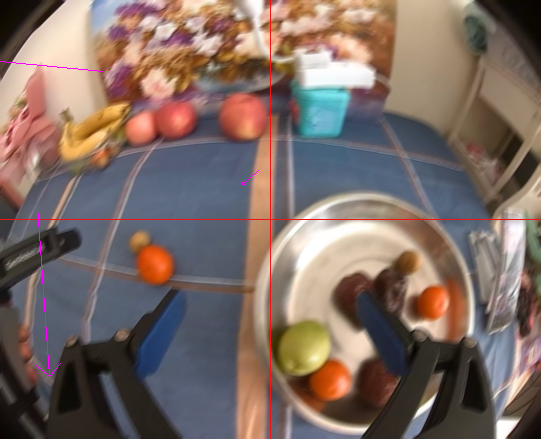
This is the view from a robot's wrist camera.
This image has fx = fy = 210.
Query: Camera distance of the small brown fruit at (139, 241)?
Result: 7.7 in
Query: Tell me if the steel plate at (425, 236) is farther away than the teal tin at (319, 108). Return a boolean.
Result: False
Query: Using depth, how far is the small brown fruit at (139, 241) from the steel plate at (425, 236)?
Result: 12.6 in
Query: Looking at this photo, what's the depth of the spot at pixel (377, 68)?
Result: 9.4 in
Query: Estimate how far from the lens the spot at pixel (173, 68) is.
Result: 10.1 in
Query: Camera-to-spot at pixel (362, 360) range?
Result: 5.8 in
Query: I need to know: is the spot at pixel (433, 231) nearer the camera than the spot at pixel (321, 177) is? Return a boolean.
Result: True
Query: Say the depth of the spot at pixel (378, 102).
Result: 11.5 in
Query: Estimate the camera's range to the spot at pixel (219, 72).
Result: 10.8 in
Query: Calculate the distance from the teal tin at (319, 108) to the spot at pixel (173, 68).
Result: 10.8 in
